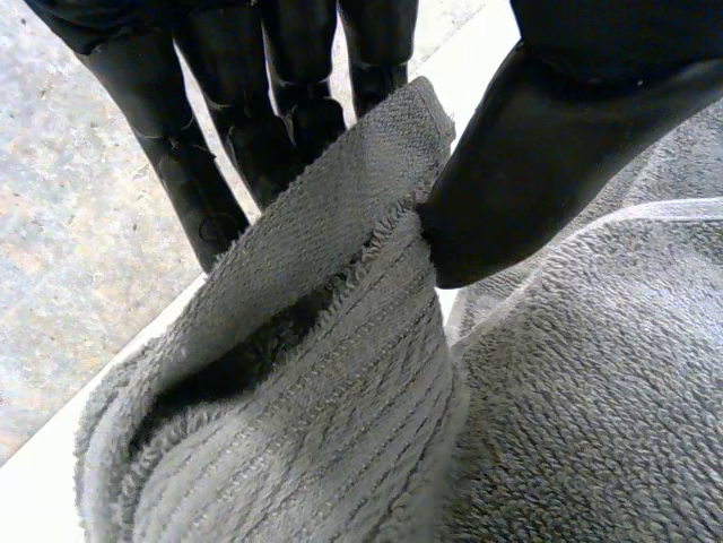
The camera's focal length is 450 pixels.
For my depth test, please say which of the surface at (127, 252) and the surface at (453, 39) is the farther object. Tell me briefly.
Probably the surface at (453, 39).
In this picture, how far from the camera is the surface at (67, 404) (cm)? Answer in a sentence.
It's about 53.4cm away.
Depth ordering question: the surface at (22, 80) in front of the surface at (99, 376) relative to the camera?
yep
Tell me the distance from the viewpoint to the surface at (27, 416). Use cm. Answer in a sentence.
The camera is 51.5cm from the surface at (27, 416).
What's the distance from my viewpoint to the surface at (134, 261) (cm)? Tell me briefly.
54.8cm or so.
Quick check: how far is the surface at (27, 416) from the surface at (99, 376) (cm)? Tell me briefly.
About 8.6cm.
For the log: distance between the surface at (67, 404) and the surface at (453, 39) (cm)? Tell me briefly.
roughly 78.4cm
